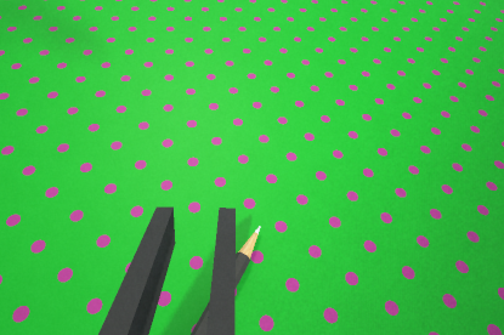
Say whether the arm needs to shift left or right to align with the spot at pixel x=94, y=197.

left

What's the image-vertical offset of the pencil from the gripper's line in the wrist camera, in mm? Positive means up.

-76

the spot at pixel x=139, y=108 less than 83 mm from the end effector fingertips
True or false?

false

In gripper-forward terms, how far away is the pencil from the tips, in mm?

33

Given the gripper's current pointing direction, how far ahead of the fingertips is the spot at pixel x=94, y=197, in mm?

94

